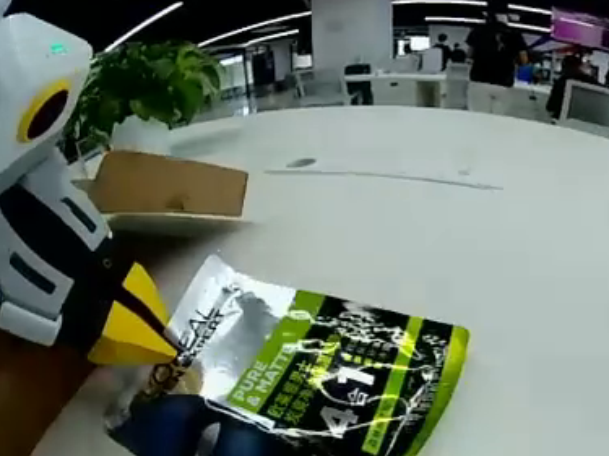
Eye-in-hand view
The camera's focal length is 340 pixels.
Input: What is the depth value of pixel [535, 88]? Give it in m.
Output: 2.297 m
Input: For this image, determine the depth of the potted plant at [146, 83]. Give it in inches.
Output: 24.2 in
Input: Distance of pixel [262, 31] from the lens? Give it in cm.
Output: 530.4 cm
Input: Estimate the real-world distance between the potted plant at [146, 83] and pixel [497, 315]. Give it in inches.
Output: 28.5 in
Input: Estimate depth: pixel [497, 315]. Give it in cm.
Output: 16.3 cm
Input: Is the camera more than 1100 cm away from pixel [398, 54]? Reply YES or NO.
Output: NO
